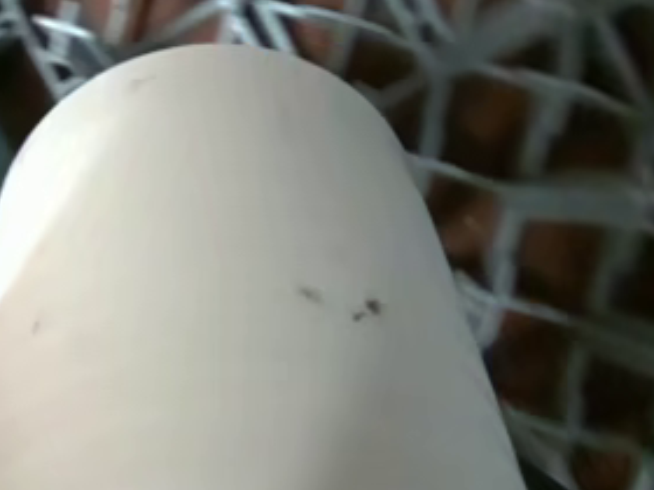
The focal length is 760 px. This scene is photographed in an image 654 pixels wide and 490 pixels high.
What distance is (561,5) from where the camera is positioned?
26.7cm

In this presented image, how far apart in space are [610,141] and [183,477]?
0.250 metres

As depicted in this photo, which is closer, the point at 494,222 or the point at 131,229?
the point at 131,229

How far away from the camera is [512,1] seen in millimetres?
264

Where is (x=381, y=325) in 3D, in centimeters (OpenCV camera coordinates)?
(0.5, 0.8, 7.8)

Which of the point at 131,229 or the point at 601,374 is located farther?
the point at 601,374

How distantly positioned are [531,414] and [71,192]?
9.22 inches

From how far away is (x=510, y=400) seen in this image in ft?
0.936

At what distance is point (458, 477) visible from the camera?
2.81 inches

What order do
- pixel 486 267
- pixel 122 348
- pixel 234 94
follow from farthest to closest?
pixel 486 267
pixel 234 94
pixel 122 348

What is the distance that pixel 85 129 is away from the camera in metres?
0.093

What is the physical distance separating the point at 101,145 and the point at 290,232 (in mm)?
27

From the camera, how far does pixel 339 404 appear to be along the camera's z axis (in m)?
0.068

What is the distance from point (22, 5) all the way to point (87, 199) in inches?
7.55

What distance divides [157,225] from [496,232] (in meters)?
0.210

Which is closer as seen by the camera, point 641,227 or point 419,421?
point 419,421

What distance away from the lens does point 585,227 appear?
281 mm

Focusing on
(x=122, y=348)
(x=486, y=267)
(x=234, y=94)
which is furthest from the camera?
(x=486, y=267)

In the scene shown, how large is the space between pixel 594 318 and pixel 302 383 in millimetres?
236

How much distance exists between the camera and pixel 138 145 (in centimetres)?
8.7

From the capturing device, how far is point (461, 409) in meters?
0.079

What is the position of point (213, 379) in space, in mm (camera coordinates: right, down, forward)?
(-10, 12, 66)

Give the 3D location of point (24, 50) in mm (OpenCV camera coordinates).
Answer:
(-104, -67, 248)
